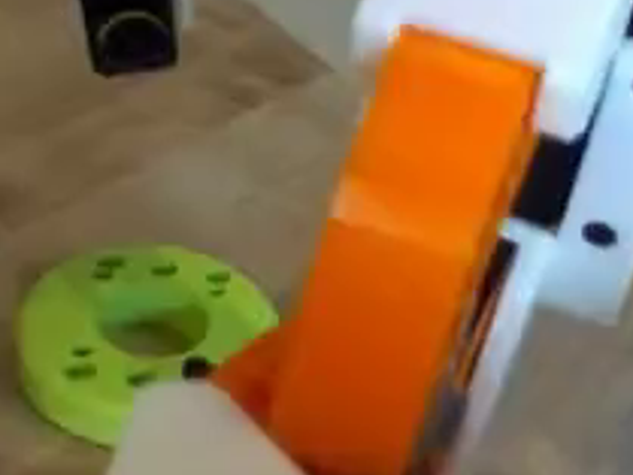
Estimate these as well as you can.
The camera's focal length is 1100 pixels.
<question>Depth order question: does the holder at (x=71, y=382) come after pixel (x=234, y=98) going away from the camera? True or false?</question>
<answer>False.</answer>
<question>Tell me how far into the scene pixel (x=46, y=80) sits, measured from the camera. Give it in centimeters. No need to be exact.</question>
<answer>54 centimeters, roughly.</answer>
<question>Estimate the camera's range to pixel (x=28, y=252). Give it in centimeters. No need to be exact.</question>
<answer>Close to 43 centimeters.</answer>
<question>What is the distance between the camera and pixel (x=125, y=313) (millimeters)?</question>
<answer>I'd estimate 393 millimeters.</answer>
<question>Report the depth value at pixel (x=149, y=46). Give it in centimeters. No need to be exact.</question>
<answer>34 centimeters, roughly.</answer>
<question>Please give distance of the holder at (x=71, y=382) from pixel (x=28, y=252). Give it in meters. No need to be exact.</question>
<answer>Roughly 0.09 meters in a straight line.</answer>
